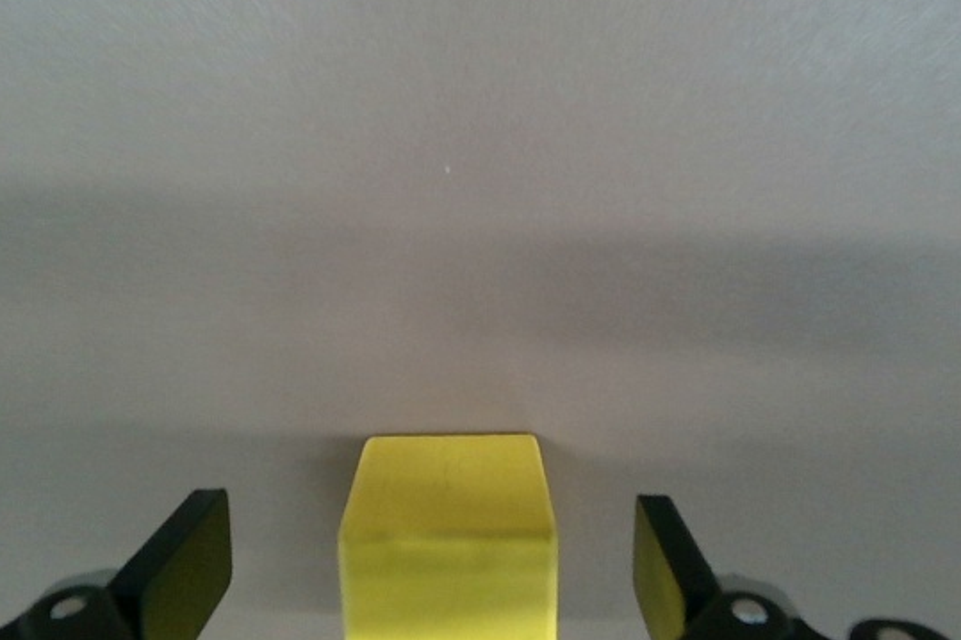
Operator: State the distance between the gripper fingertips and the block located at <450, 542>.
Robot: Around 1.1 centimetres.
